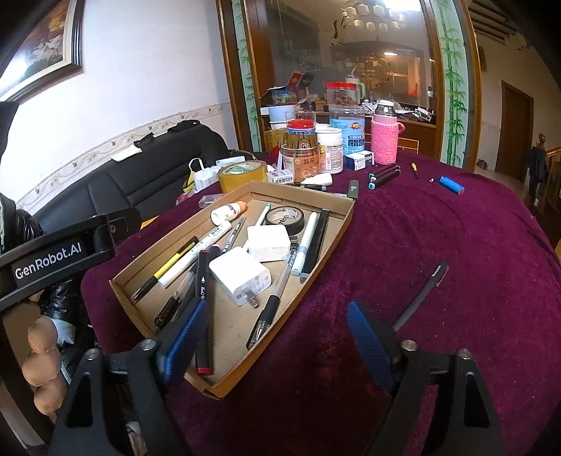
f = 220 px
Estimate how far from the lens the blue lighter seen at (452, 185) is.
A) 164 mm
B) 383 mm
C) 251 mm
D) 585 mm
B
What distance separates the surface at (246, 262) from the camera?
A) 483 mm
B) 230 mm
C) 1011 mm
B
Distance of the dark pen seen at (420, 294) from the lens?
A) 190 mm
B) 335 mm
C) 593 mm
A
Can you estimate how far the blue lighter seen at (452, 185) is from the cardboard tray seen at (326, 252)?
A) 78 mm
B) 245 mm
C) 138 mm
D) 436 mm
D
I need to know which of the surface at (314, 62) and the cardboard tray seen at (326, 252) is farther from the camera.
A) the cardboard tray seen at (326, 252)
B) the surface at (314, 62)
B
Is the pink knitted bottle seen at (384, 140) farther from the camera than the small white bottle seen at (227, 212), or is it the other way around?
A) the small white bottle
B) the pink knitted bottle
B
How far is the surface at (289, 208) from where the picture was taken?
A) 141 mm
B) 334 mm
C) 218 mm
B
